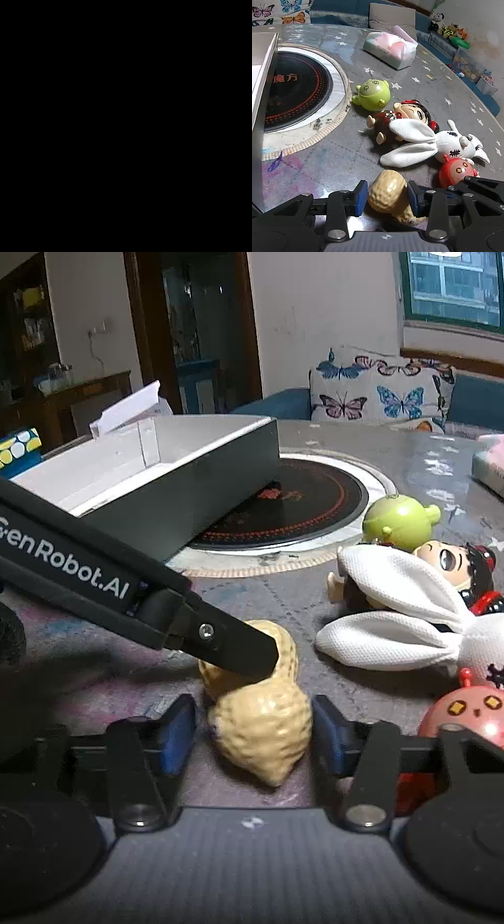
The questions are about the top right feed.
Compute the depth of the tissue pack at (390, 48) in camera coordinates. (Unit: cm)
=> 40.3cm.
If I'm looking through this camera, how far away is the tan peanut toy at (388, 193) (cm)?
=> 15.0cm.
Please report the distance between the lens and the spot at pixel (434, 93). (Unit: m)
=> 0.417m.
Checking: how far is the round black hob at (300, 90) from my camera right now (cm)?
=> 26.9cm.
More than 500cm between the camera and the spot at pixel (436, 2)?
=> No.
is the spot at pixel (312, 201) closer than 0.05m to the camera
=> No.
